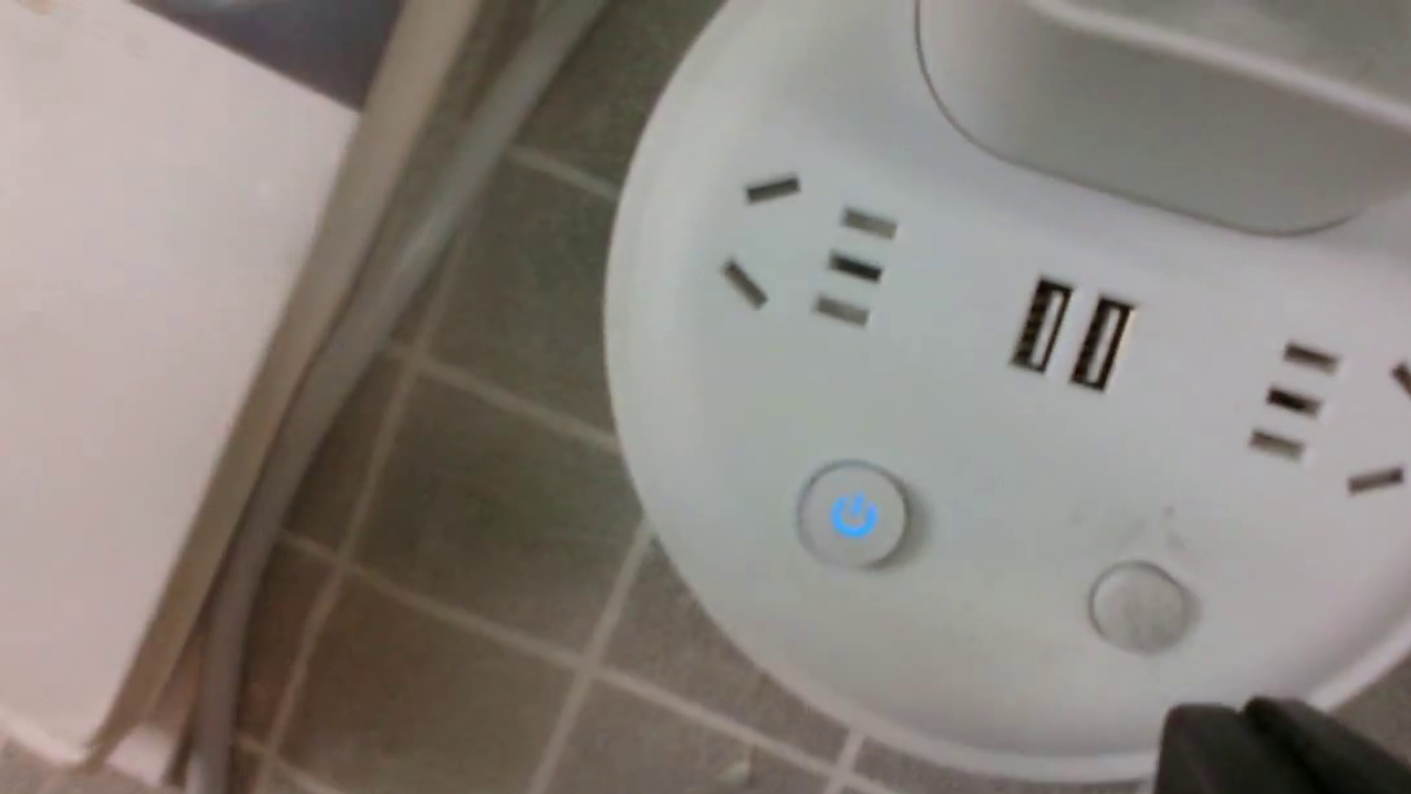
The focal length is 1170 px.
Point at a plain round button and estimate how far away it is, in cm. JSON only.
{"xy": [1138, 604], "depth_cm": 16.9}
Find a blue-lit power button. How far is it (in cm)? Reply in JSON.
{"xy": [853, 518], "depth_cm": 16.9}
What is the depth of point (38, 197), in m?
0.165
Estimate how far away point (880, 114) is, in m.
0.162
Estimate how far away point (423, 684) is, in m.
0.211
